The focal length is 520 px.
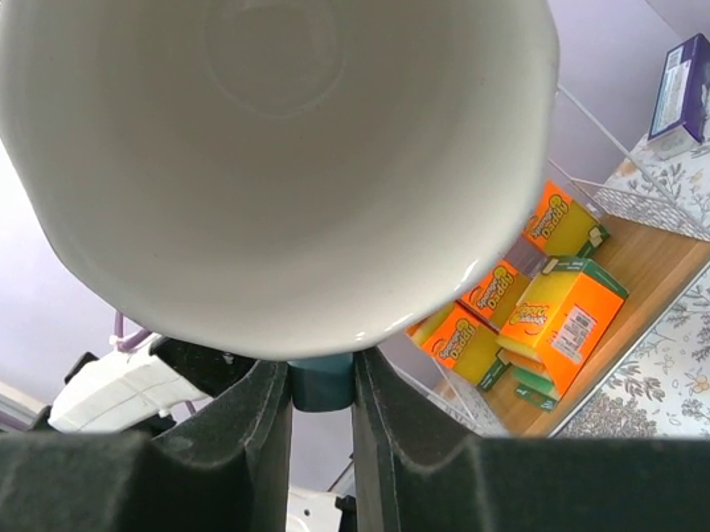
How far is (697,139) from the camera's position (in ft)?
2.167

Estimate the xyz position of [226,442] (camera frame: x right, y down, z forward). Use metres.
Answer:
(-0.018, 0.025, 0.073)

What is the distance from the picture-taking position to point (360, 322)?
0.327 feet

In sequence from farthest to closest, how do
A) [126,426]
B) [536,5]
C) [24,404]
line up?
[24,404] → [126,426] → [536,5]

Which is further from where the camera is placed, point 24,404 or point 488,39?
point 24,404

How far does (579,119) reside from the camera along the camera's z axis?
77.1 cm

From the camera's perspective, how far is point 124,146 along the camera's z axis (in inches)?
3.84

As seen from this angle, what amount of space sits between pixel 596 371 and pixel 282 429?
0.558m

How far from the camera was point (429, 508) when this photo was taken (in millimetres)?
43

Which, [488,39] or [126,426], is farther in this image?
[126,426]

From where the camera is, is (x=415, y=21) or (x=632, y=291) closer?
(x=415, y=21)

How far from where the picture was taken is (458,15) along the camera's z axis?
97 mm

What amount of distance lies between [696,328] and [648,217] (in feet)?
0.619

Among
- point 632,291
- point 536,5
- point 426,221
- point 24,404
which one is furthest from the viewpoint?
point 24,404

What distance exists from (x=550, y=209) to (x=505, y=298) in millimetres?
122

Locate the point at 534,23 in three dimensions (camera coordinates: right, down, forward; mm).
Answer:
(30, -40, 87)

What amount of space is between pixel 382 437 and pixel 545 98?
0.063m

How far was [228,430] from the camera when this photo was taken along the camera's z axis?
7.9cm

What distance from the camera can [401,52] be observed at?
10.9 cm

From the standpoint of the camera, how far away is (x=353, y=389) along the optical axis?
0.404 ft

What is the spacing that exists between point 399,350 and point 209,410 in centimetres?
75.6

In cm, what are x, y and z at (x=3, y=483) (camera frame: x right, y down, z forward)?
(-2.2, 1.4, 3.1)

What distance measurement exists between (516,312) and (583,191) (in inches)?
10.65
